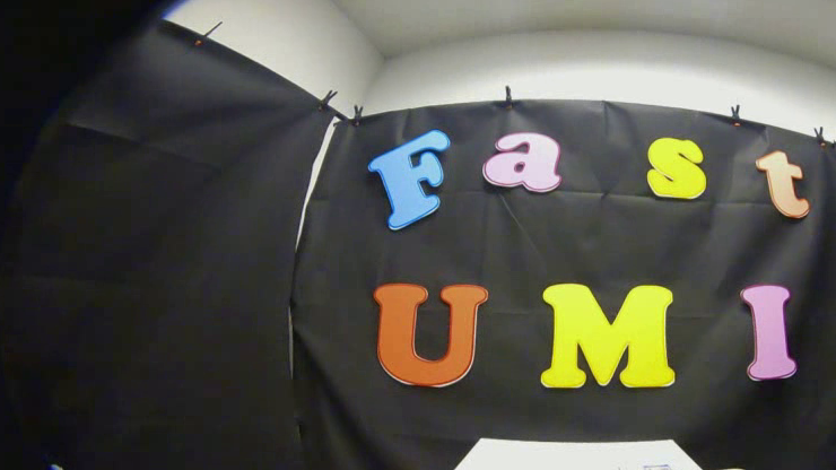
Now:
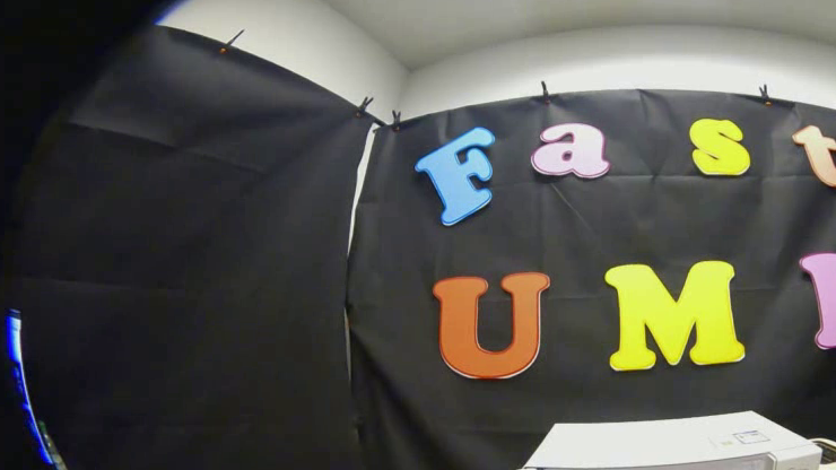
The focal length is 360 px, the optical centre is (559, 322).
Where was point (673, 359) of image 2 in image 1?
[603, 380]
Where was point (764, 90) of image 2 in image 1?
[736, 111]
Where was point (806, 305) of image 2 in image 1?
[742, 336]
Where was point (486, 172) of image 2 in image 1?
[437, 177]
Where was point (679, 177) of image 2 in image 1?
[630, 197]
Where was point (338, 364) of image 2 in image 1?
[281, 363]
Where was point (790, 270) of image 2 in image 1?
[730, 300]
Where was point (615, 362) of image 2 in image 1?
[545, 378]
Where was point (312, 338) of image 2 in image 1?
[257, 336]
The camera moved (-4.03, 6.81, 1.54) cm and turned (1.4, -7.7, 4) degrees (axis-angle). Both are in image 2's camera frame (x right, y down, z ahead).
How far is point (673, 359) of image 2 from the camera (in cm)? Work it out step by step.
Match in image 1: (603, 380)
Lens distortion: too large to triangulate
Estimated depth: about 80.6 cm
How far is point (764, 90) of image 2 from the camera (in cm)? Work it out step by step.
Match in image 1: (736, 111)
Lens distortion: too large to triangulate
Estimated depth: about 86.7 cm
